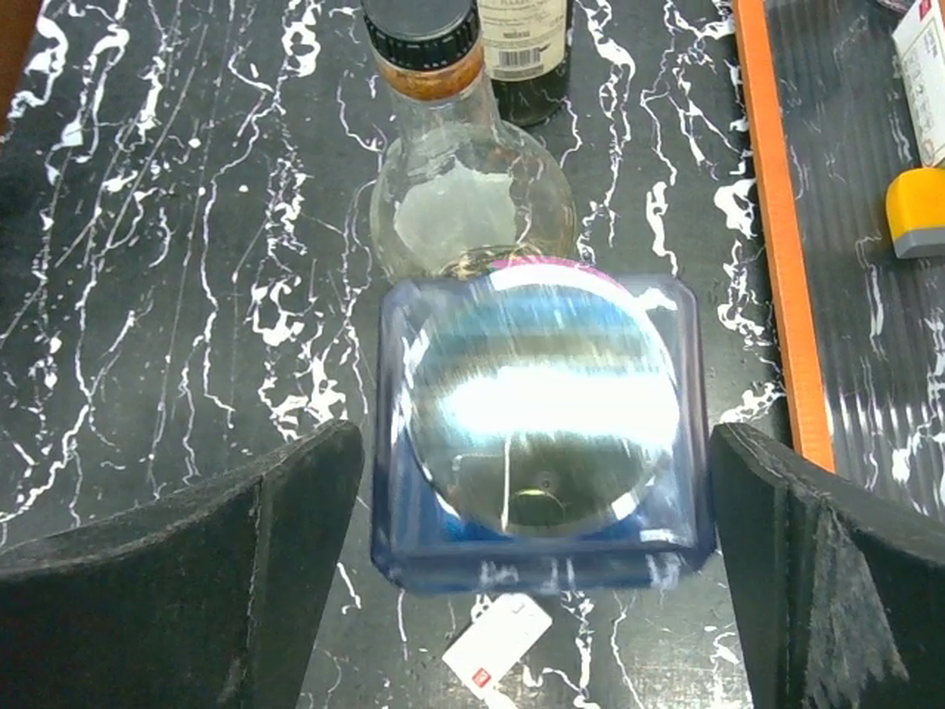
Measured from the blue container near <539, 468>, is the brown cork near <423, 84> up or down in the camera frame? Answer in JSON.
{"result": "up"}
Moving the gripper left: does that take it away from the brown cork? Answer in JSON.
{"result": false}
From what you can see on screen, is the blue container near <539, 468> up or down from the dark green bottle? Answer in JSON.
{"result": "down"}
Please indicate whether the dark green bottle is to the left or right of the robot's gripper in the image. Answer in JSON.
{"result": "left"}
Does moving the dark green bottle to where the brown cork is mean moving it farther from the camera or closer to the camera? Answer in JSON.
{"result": "closer"}
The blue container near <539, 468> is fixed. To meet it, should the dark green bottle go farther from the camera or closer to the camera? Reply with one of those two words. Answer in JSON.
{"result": "closer"}
